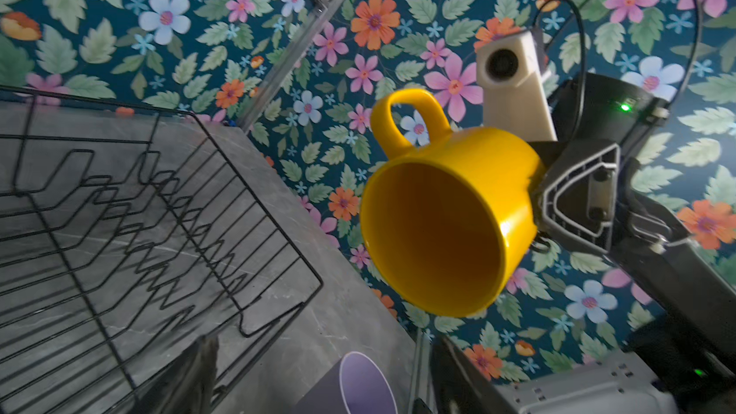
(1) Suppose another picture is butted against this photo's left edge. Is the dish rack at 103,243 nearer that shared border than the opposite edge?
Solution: Yes
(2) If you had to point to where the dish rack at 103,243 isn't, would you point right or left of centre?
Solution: Right
